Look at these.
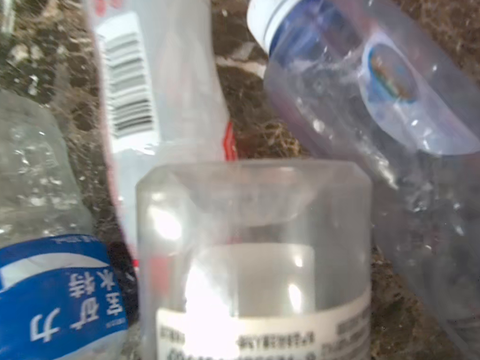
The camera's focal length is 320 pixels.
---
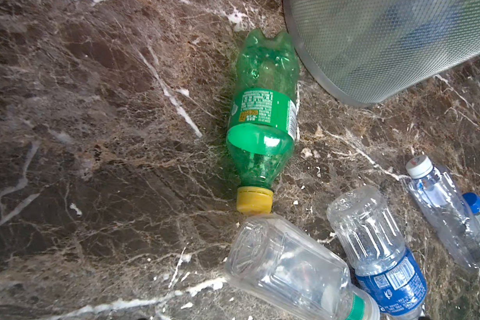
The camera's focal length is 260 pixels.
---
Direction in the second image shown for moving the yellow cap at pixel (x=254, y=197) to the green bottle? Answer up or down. up
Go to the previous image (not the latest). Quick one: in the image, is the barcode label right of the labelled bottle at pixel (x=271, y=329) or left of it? left
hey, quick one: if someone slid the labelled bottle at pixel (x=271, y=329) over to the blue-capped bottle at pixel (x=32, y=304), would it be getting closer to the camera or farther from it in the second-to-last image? farther
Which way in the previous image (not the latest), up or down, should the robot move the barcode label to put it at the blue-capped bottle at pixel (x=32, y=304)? down
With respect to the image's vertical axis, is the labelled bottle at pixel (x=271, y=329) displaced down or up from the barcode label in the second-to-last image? down
